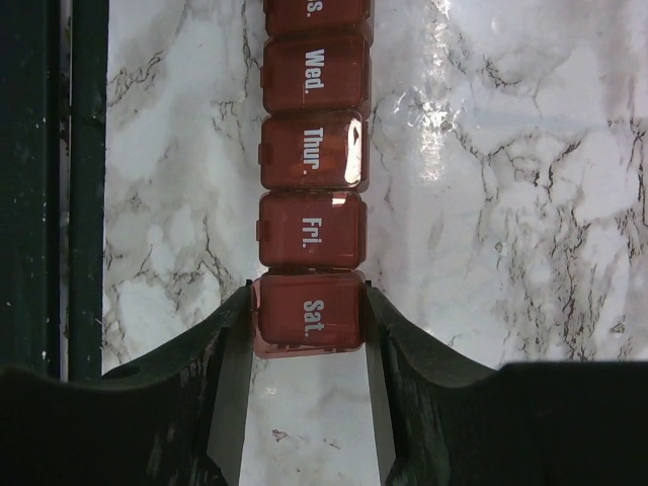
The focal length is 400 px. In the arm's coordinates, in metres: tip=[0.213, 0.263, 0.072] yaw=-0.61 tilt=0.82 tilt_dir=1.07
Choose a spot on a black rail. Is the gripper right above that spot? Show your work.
Black rail: pixel (51, 182)
Going straight down, the gripper lands at: (310, 297)
Error right in the picture ≈ -0.162 m
Error up in the picture ≈ 0.052 m
Picture right, in the arm's axes = (cos(yaw), sin(yaw)) = (cos(-0.61), sin(-0.61)) = (0.820, -0.573)
Picture up, in the arm's axes = (-sin(yaw), cos(yaw)) = (0.573, 0.820)
Move = error right × picture right + error up × picture up = -0.162 × (0.820, -0.573) + 0.052 × (0.573, 0.820) = (-0.103, 0.135) m
Goal = tip + move = (0.213, 0.263) + (-0.103, 0.135) = (0.110, 0.398) m
Length of the move = √((-0.103)² + 0.135²) = 0.170 m
Lined up (within 0.02 m)? 0.170 ≥ 0.02, so no
